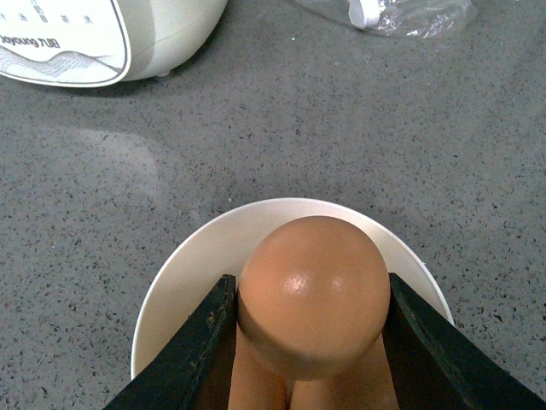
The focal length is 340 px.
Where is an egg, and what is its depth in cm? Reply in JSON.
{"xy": [316, 286], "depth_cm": 8.3}
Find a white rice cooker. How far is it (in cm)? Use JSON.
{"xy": [66, 43], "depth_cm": 22.5}
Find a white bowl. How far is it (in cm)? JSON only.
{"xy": [218, 248], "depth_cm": 15.7}
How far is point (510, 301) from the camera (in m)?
0.175
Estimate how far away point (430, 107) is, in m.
0.258
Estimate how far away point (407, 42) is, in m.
0.306
